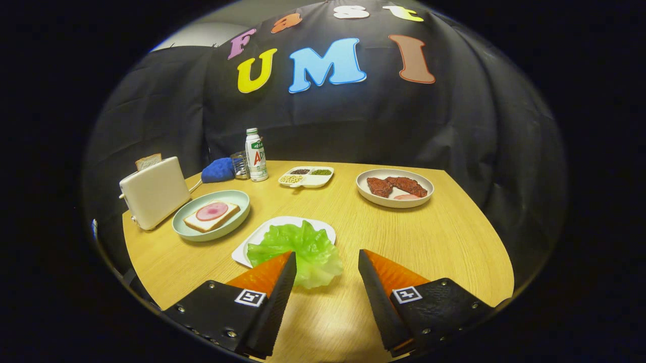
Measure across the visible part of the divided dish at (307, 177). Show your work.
True span ~ 16.9 cm
Opposite edges: (280, 176), (332, 176)
Span in the image = 332 - 280 = 52 px
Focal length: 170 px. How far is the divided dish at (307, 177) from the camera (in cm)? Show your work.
Depth = focal length * true span / span in the image = 170 * 16.9 / 52 = 55.2 cm
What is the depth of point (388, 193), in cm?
39.1
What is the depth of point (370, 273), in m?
0.101
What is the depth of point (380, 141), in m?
0.613
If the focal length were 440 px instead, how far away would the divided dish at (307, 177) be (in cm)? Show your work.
Depth = focal length * true span / span in the image = 440 * 16.9 / 52 = 143.0 cm
